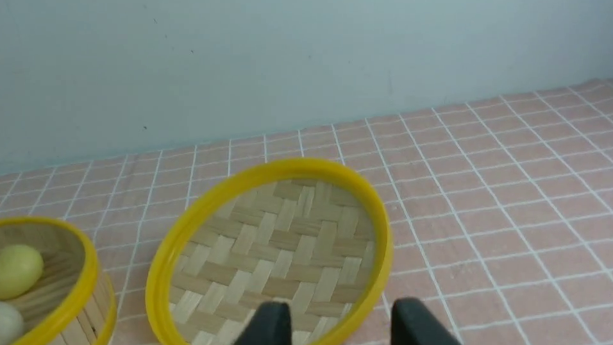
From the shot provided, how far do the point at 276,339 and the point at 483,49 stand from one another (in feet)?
2.477

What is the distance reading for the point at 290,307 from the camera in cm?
47.9

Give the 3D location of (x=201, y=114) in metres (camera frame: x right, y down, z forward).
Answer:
(-0.144, -0.079, 0.803)

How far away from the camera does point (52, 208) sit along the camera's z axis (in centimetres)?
71.4

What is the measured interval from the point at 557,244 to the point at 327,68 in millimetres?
383

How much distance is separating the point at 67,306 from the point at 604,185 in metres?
0.523

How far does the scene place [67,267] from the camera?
0.556 metres

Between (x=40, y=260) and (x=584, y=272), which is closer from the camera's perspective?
(x=584, y=272)

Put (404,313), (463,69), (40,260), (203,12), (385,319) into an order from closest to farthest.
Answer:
1. (404,313)
2. (385,319)
3. (40,260)
4. (203,12)
5. (463,69)

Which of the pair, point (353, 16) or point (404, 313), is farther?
point (353, 16)

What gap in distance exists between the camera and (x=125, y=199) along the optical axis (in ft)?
2.339

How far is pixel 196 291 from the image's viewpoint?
52.5 centimetres

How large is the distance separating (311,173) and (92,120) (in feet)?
1.271

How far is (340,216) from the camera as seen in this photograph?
0.516 m

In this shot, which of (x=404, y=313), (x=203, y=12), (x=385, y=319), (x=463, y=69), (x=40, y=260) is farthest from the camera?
(x=463, y=69)

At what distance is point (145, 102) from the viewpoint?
789mm

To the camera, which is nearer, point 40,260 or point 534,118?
point 40,260

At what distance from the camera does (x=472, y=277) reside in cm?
50.9

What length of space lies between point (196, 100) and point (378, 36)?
25.7 cm

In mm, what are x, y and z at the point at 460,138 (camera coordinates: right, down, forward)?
(193, -43, 729)

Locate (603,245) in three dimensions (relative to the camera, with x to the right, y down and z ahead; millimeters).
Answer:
(267, 66, 520)

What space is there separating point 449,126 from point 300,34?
0.227 metres

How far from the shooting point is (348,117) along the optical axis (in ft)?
2.699
